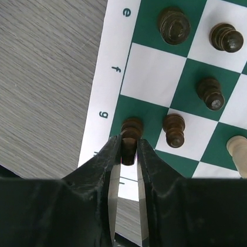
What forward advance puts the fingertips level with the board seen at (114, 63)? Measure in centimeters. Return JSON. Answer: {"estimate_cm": 4.4}
